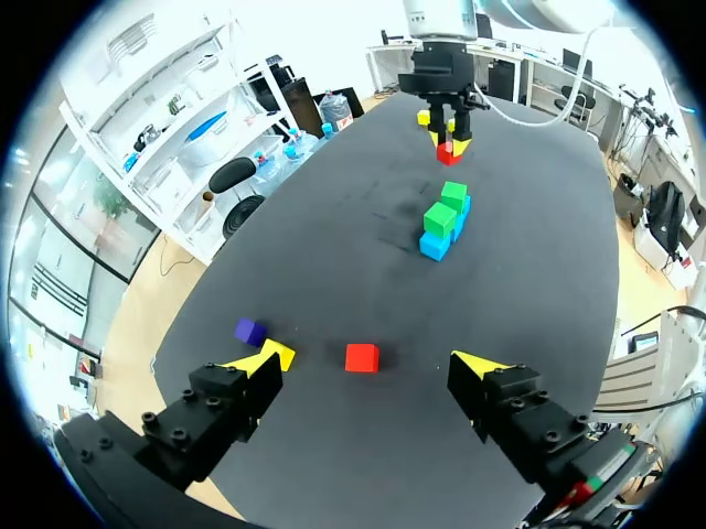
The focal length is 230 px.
<question>If the purple cube seen at (248, 331) tows the red cube seen at (361, 355) behind it, which way is the pair heading in the image, right or left?</question>
<answer>Left.</answer>
<question>If the image were spun a whole turn in its own plane, would the green cube seen at (439, 217) lie to the right or left of the purple cube seen at (248, 331)?</question>
<answer>Right.</answer>
<question>Sweeping your gaze down the frame from its upper edge, which would you notice first, the red cube seen at (361, 355) or the green cube seen at (439, 217)?</question>
<answer>The green cube.</answer>
<question>Would the green cube seen at (439, 217) have a smaller row number than the purple cube seen at (248, 331) in an image array where row 0 is the top?</question>
<answer>Yes.</answer>
